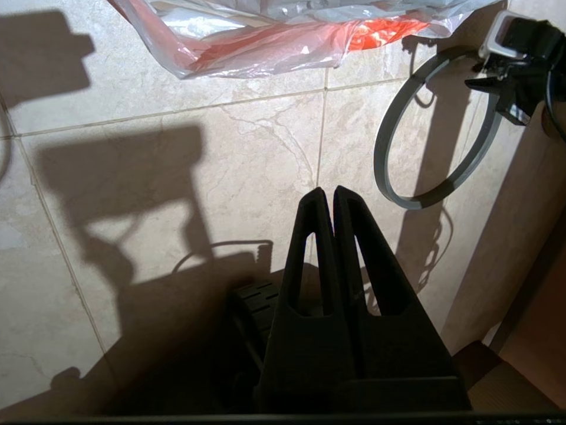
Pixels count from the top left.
Looking at this photo, what's the depth of the spot at pixel (x=506, y=90), in m? Tell me briefly.
=> The z-distance from the camera to the spot at pixel (x=506, y=90) is 0.421 meters.
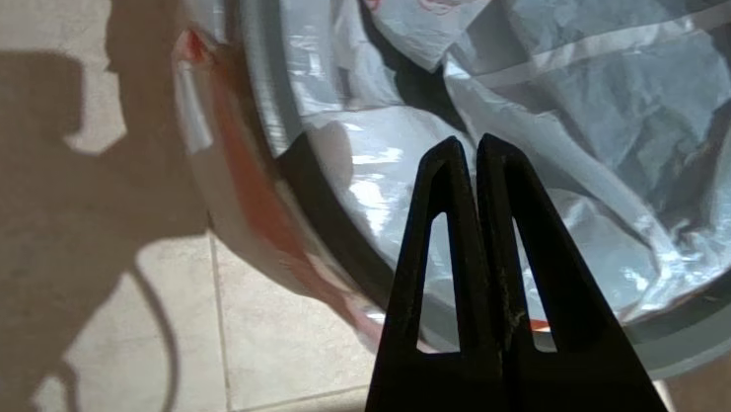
Looking at this photo, what's the depth of the spot at pixel (x=538, y=7), in m? Tell me briefly.
=> The z-distance from the camera to the spot at pixel (x=538, y=7) is 0.321 meters.
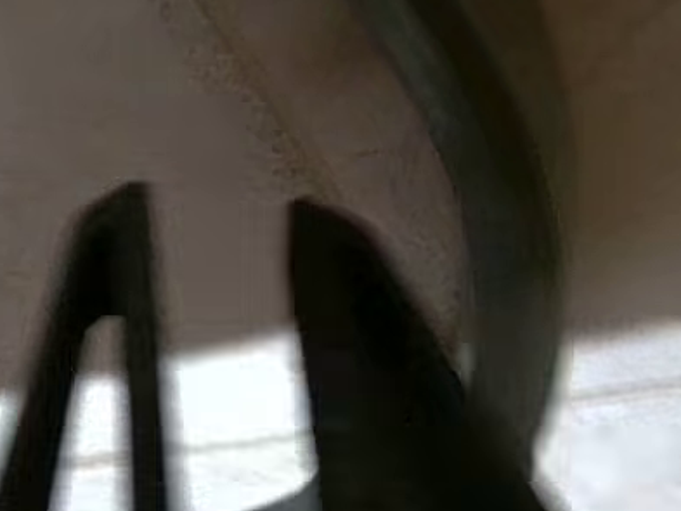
Looking at this photo, what's the depth of the spot at pixel (x=572, y=68), in m? Tell me briefly.
=> The z-distance from the camera to the spot at pixel (x=572, y=68) is 0.122 meters.
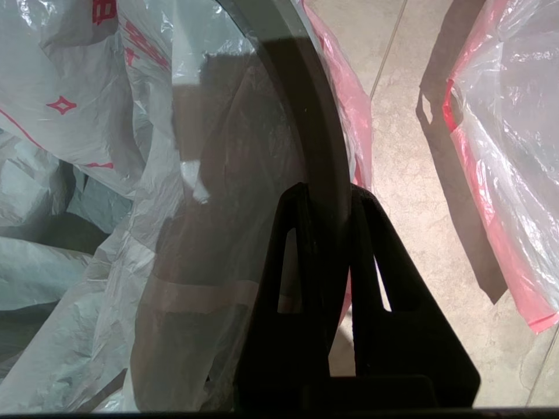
Looking at this photo, what's the depth of the new bag located at (x=40, y=87), in m? Tell me briefly.
=> The z-distance from the camera to the new bag located at (x=40, y=87) is 0.167 meters.
